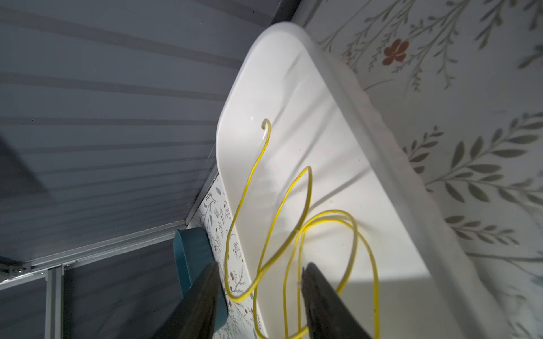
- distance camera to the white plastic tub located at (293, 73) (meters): 0.168
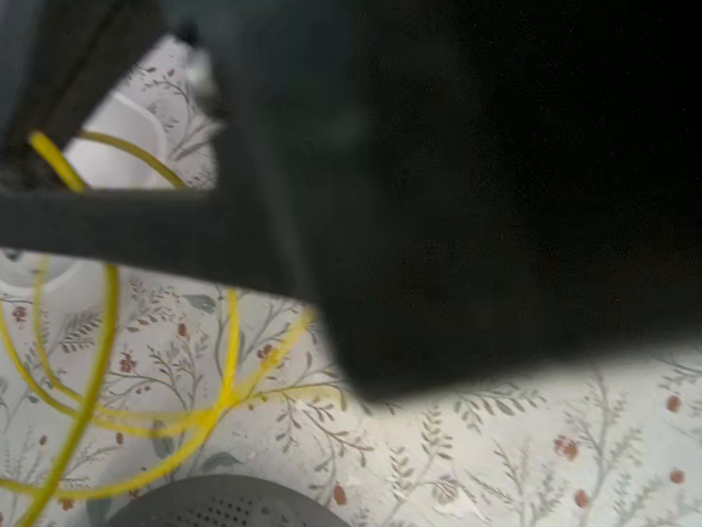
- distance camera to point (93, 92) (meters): 0.078
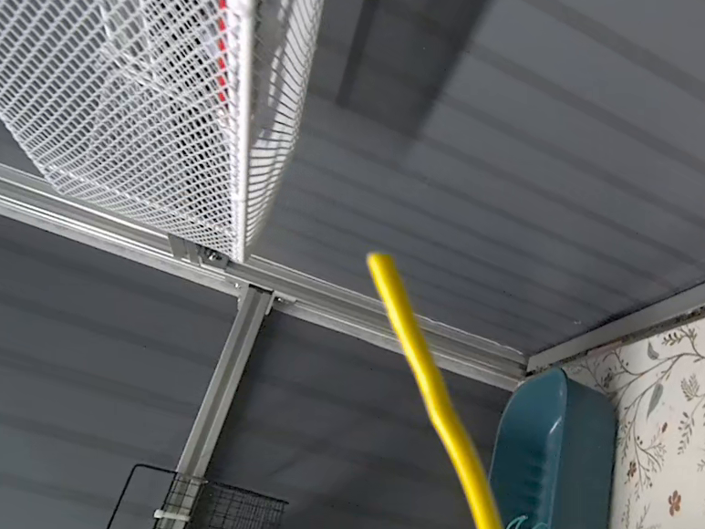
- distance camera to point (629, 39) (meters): 0.311
